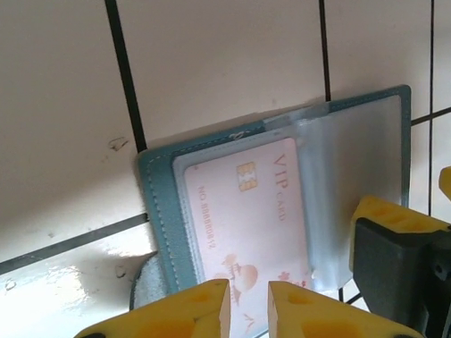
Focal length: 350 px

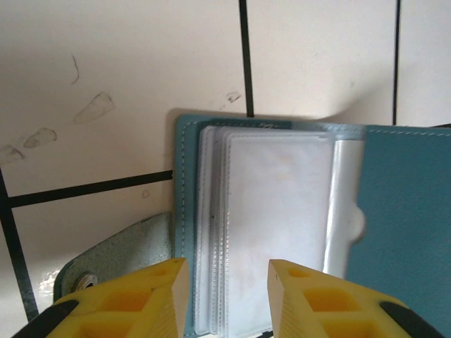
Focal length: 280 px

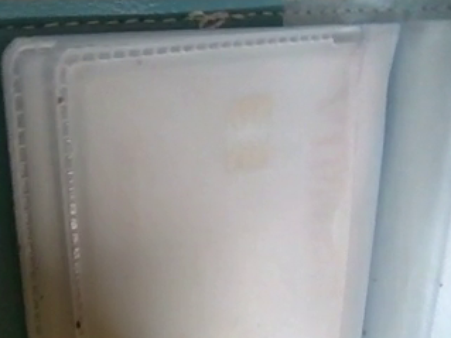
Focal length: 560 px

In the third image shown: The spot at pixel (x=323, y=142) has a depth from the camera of 0.096m.
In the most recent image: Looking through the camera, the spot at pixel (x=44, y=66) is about 0.069m away.
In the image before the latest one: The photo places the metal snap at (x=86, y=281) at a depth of 0.098m.
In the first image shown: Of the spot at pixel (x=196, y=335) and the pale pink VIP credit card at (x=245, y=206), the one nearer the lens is the spot at pixel (x=196, y=335).
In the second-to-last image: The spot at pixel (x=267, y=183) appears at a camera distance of 0.127m.
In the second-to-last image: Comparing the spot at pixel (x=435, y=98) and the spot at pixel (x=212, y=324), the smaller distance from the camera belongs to the spot at pixel (x=212, y=324).
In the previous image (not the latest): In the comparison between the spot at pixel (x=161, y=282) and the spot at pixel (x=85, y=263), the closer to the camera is the spot at pixel (x=161, y=282).
